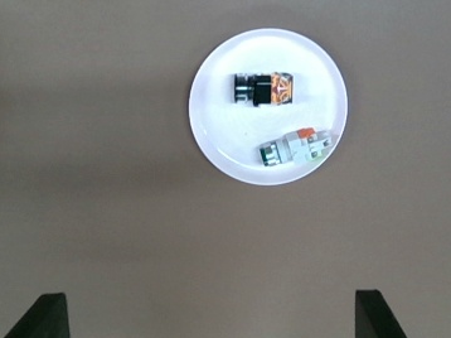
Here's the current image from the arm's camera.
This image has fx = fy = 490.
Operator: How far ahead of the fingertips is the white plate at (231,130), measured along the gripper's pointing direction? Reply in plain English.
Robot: The forward distance from the fingertips along the approach axis to the white plate at (231,130) is 16.8 inches.
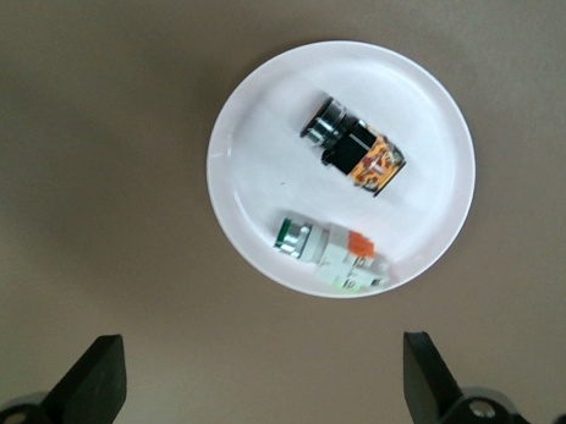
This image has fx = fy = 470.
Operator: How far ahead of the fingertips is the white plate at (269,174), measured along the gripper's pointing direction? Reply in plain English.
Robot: The forward distance from the fingertips along the approach axis to the white plate is 7.5 inches.
